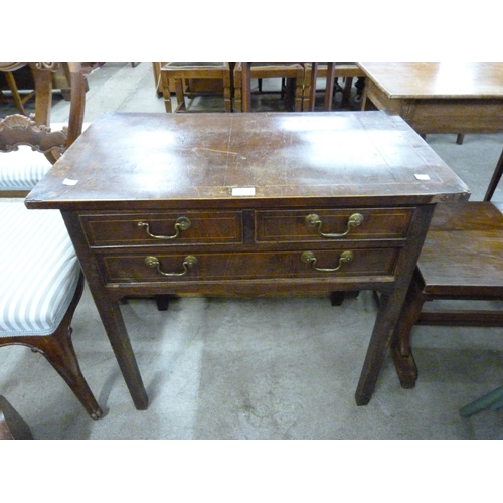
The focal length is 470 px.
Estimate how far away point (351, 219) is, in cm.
90.6
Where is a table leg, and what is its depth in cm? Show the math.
Location: (108, 314)
Endpoints: (65, 211), (146, 408)
Apparent span = sqrt((146 - 65)^2 + (408 - 211)^2) = 213 px
Actual span: about 48.7 cm
Distance = focal length * actual span / apparent span = 470 * 48.7 / 213 = 107.5 cm
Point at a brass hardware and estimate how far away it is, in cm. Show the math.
Location: (350, 224)
Endpoints: (306, 224), (362, 222)
Apparent span = sqrt((362 - 306)^2 + (224 - 222)^2) = 56 px
Actual span: about 10.9 cm
Distance = focal length * actual span / apparent span = 470 * 10.9 / 56 = 91.5 cm
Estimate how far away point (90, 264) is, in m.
0.957
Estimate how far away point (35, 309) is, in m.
1.031
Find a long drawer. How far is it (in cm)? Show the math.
Location: (246, 266)
Endpoints: (102, 269), (394, 263)
Apparent span = sqrt((394 - 102)^2 + (269 - 263)^2) = 292 px
Actual span: about 61.5 cm
Distance = focal length * actual span / apparent span = 470 * 61.5 / 292 = 99.0 cm
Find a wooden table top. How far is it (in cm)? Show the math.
Location: (246, 162)
Endpoints: (41, 180), (440, 159)
Apparent span = sqrt((440 - 41)^2 + (180 - 159)^2) = 400 px
Actual span: about 83.0 cm
Distance = focal length * actual span / apparent span = 470 * 83.0 / 400 = 97.5 cm
